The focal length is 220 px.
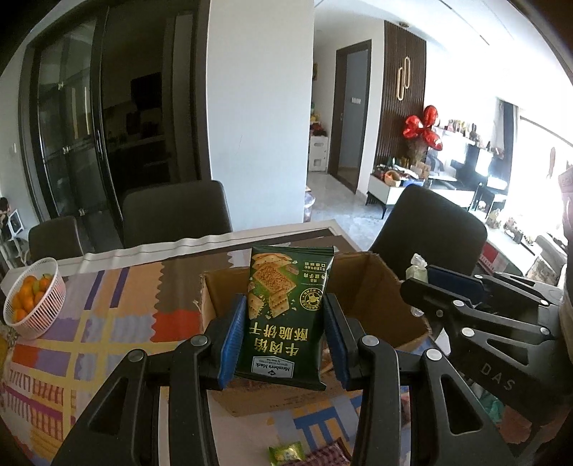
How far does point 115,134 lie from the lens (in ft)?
7.649

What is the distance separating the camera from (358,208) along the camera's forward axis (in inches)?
95.86

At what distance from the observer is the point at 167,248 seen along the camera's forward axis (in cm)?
53.1

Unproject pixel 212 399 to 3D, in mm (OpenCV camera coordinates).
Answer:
(-101, 222, 245)

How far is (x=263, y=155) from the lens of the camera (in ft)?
4.005

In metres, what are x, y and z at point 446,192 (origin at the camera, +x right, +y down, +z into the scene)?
(2.112, -0.667, 2.228)

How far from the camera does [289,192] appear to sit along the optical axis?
1.408 m

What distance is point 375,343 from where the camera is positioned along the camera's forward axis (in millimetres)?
73

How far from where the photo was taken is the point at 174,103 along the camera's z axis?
1.053 meters

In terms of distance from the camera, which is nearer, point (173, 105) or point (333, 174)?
point (173, 105)

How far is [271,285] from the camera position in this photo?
0.117 meters

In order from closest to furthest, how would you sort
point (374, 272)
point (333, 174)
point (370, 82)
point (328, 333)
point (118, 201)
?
point (328, 333), point (374, 272), point (118, 201), point (370, 82), point (333, 174)

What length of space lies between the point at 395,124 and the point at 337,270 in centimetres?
247.4

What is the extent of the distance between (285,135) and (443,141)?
106.76 inches

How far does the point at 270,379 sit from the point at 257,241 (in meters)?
0.484

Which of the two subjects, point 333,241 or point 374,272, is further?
point 333,241

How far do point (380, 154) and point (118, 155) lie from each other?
352.4 cm
